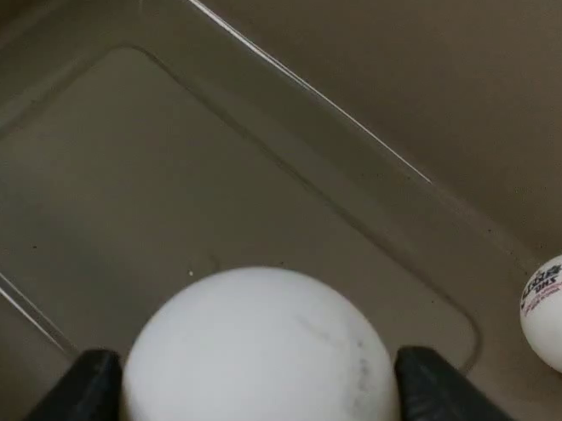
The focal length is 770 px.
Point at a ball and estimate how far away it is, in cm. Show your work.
Pixel: (260, 399)
Edge pixels: (123, 384), (394, 384)
Apparent size = 394 − 123 = 271 px
Physical size ≈ 3.9 cm
Depth = focal length × physical size ÷ apparent size = 770 × 3.9 ÷ 271 = 11.1 cm
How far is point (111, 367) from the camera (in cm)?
11.1
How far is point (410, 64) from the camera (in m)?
0.273
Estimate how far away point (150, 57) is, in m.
0.306
